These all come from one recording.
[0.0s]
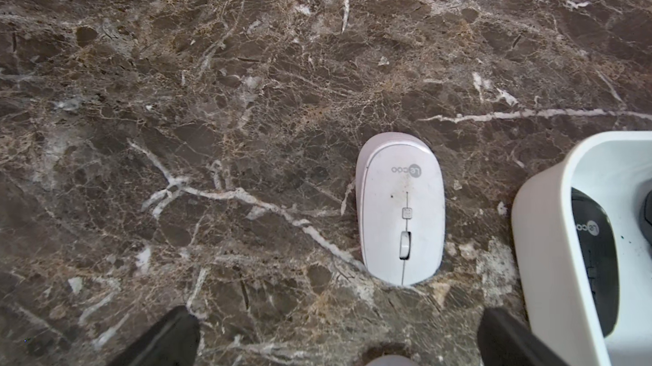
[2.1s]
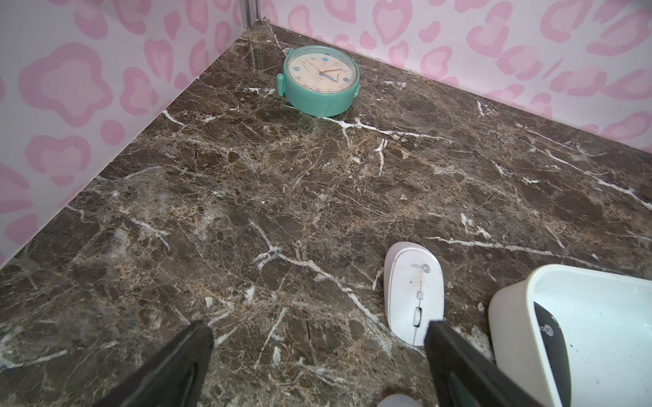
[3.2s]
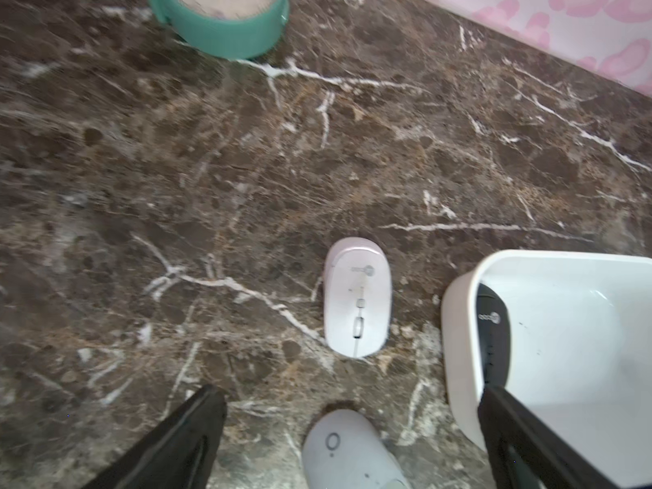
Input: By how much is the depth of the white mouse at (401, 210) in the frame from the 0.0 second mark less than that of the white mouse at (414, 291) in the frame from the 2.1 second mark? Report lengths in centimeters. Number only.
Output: 3.3
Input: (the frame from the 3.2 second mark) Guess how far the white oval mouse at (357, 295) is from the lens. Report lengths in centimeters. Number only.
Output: 22.7
